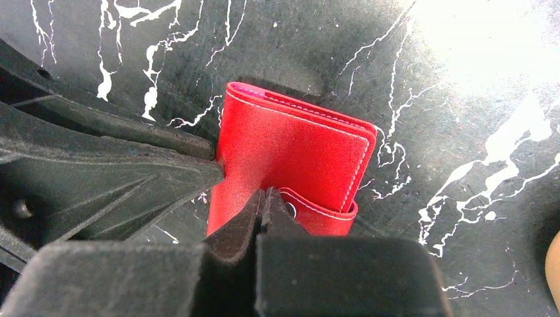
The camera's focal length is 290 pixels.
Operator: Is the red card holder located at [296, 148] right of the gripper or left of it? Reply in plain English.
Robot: The lateral correction needed for the red card holder is to the right.
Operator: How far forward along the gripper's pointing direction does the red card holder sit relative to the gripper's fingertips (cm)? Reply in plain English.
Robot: Measured along the approach axis, the fingertips are short of the red card holder by 0.8 cm.
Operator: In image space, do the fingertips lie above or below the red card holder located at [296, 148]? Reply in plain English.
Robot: The fingertips appear below the red card holder located at [296, 148] in the image.
